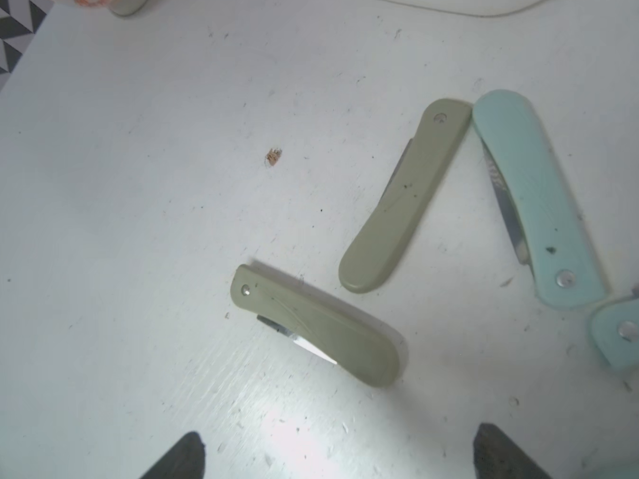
find the forward offset of the olive-green knife at 329,333 from the fingertips along the tool axis
Reply in plain English.
Answer: Something like 64 mm.
How much left-right adjustment before the fingers are lined up with the olive-green knife at 329,333? Reply in plain English.
Answer: Maybe 6 mm to the right.
